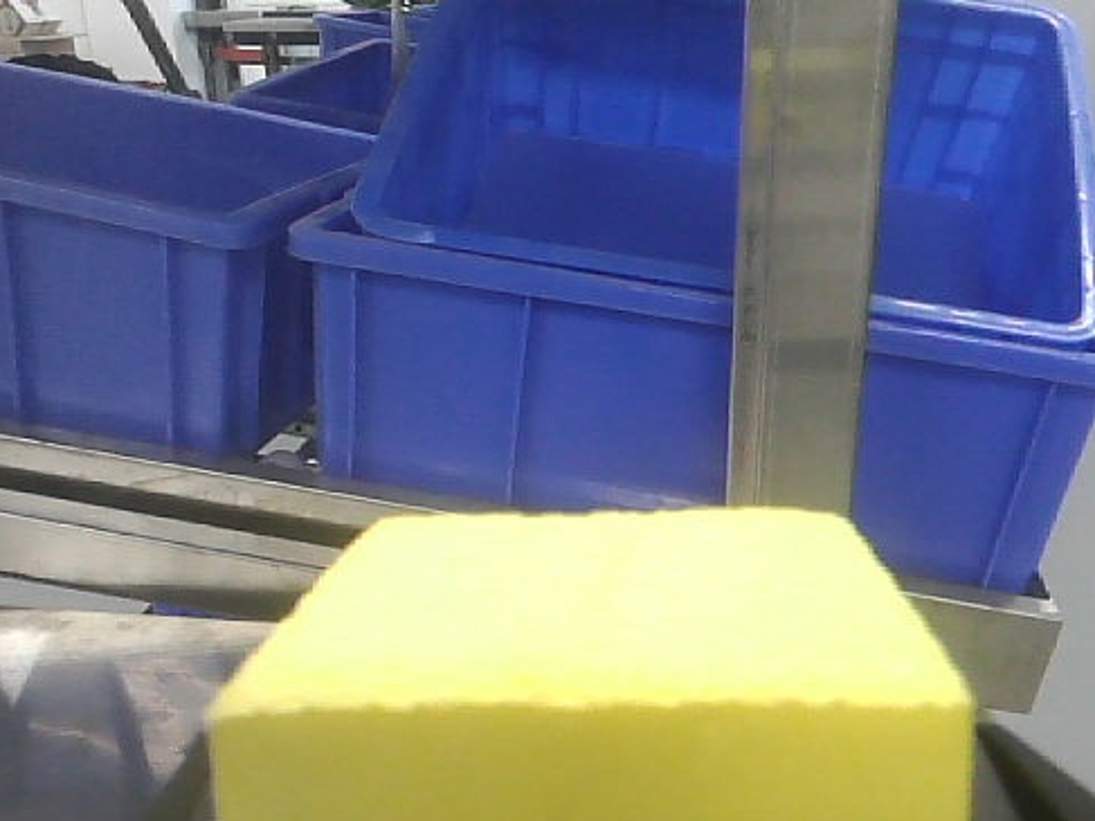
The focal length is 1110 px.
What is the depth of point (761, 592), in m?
0.091
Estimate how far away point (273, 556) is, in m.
0.639
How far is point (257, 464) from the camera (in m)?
0.674
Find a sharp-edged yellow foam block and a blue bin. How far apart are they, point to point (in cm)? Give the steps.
Sharp-edged yellow foam block: at (592, 797), depth ≈ 7.7 cm
Blue bin: at (88, 271), depth ≈ 64.2 cm
Gap across the image ≈ 33.0 cm
Depth gap = 64.2 − 7.7 = 56.5 cm
Total distance = √(gap across the image² + depth gap²) = √(33.0² + 56.5²) = 65.4 cm
